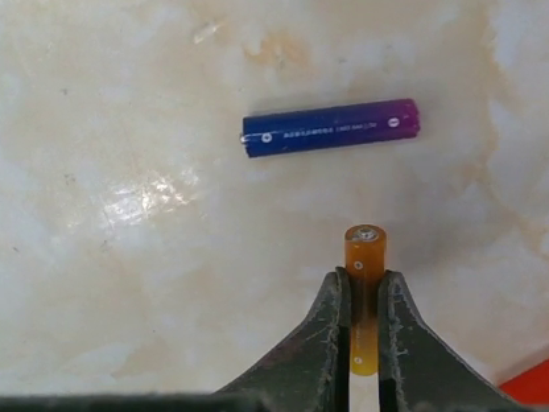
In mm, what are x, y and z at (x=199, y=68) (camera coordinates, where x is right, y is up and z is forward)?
(-17, 33, 144)

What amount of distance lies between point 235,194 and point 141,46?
1.69 inches

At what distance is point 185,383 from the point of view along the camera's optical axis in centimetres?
18.4

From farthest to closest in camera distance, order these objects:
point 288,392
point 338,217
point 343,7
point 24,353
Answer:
point 24,353 → point 338,217 → point 343,7 → point 288,392

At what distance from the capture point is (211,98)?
147 millimetres

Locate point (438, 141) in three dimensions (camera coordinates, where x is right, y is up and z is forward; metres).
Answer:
(0.044, 0.017, 0.149)

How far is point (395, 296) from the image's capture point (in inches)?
4.81

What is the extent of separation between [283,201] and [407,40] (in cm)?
5.4

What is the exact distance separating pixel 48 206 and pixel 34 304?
31mm

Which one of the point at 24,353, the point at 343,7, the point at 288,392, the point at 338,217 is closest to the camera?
the point at 288,392

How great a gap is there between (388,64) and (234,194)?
0.053 m

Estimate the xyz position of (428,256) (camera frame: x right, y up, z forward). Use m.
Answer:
(0.045, -0.015, 0.164)

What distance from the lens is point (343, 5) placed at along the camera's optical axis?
13.6cm

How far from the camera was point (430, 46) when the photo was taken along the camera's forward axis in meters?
0.139

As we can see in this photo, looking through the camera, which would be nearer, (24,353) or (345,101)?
(345,101)

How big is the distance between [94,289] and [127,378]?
3.2 cm

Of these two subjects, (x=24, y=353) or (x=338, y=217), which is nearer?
(x=338, y=217)

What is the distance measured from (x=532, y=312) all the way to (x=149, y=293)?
117 millimetres

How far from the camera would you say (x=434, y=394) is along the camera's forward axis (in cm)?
7.3

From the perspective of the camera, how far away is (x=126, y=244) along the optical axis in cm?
16.4

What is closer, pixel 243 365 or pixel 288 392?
pixel 288 392

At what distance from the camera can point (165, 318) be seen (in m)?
0.174

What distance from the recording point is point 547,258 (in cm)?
16.3
